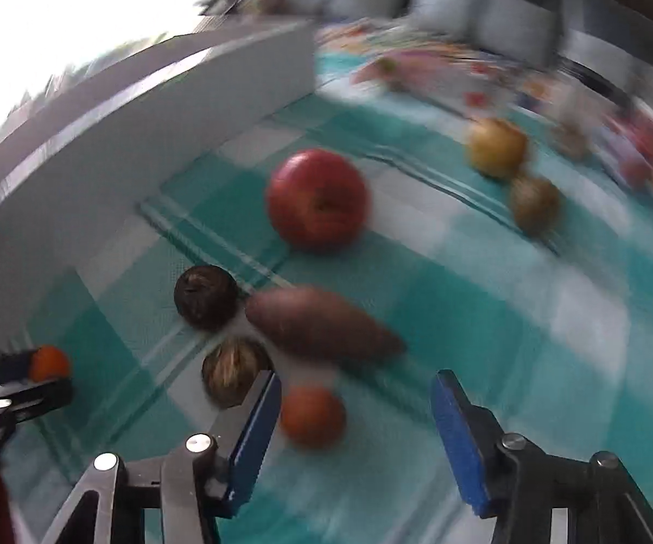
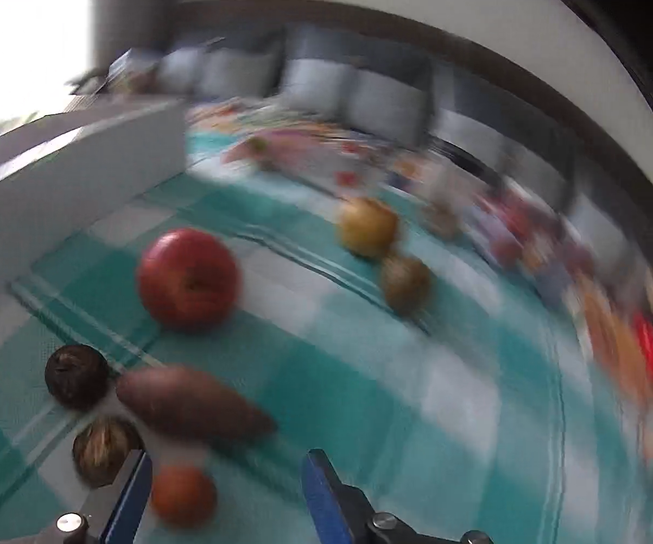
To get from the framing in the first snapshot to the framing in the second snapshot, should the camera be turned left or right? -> Right.
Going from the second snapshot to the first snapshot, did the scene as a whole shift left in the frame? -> No.
